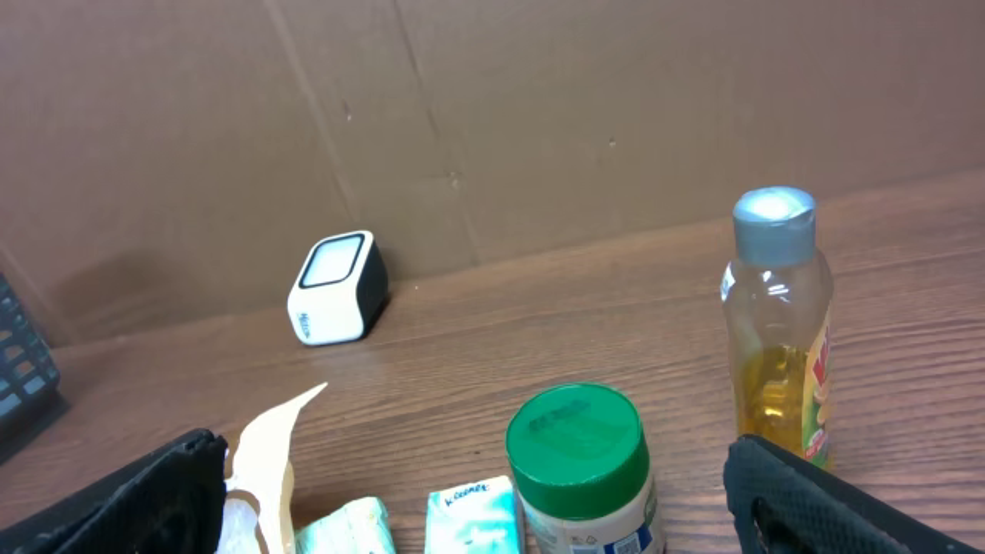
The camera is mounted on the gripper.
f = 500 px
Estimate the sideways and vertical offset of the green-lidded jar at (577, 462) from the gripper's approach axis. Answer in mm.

39 mm right, 95 mm down

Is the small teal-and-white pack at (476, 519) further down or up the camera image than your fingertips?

down

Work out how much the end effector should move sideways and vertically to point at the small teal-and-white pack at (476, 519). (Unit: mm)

7 mm left, 168 mm down

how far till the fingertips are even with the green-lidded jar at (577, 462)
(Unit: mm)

94 mm

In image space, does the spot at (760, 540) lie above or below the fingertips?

below

